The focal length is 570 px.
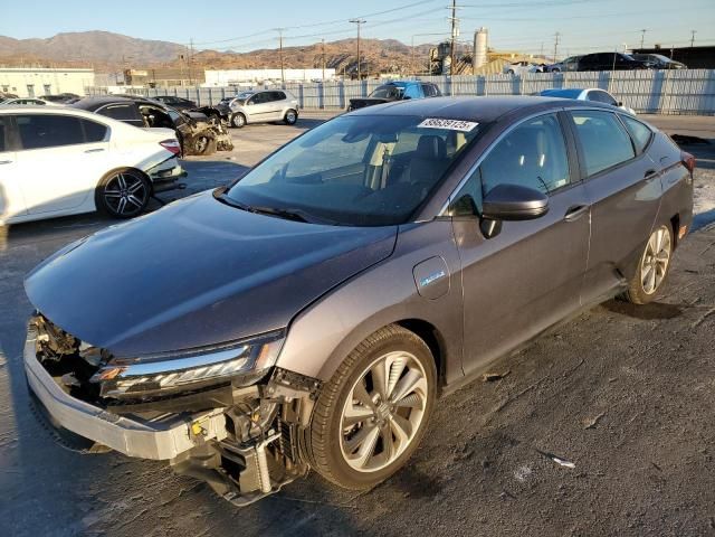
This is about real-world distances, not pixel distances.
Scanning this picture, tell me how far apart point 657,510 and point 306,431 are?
5.04ft

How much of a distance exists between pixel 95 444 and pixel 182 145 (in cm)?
1401

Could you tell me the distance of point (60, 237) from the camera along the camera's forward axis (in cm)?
709

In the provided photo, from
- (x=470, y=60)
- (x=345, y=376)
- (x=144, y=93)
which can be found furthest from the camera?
(x=470, y=60)

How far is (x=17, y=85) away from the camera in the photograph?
6775 centimetres

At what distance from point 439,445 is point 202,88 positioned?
50101mm

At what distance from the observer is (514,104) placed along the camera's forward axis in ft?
11.4

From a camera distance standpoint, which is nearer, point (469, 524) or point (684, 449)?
point (469, 524)

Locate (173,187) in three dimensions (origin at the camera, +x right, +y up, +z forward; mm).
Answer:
(-2766, 1219, 8625)

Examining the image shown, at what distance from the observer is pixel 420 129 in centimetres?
333

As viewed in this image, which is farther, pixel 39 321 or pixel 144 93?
pixel 144 93

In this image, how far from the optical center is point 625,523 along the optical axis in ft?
7.81

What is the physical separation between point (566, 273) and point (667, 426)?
980 mm

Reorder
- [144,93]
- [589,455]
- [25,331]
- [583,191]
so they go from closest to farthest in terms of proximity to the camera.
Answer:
[589,455]
[583,191]
[25,331]
[144,93]

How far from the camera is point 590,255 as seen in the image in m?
3.59

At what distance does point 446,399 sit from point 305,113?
3502cm

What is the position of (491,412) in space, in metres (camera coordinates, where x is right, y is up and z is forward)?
(0.75, -0.81, 3.23)

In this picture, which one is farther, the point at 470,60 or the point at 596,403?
the point at 470,60

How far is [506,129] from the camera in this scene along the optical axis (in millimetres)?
3184

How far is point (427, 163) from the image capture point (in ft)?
10.1

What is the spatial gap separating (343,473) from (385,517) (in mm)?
258

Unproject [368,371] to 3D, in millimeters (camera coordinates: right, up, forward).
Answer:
(45, -442, 2449)

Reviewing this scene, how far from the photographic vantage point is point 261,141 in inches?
766
